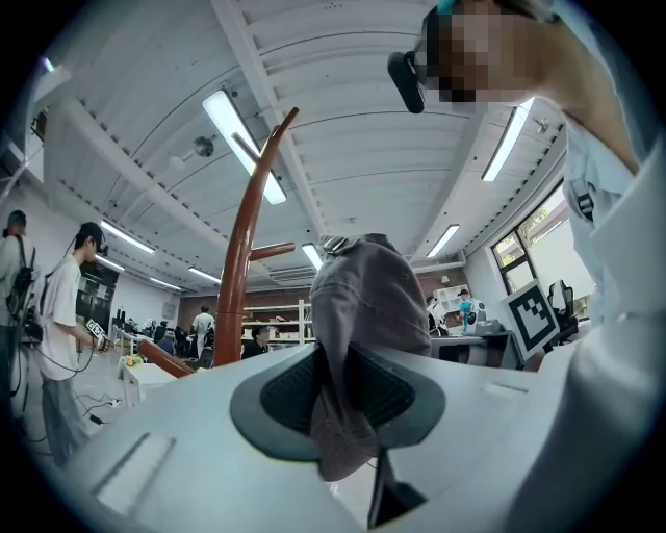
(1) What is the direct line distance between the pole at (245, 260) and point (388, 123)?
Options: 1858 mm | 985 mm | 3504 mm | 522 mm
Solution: 1858 mm
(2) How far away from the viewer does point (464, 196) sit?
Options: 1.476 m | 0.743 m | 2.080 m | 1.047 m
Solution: 2.080 m
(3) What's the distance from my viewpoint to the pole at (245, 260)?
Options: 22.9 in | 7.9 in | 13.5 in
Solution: 7.9 in
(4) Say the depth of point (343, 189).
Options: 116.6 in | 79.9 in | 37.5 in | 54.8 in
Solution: 79.9 in
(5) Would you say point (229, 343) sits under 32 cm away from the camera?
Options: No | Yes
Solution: Yes
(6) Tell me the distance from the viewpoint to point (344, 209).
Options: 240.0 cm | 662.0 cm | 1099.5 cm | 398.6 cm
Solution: 240.0 cm
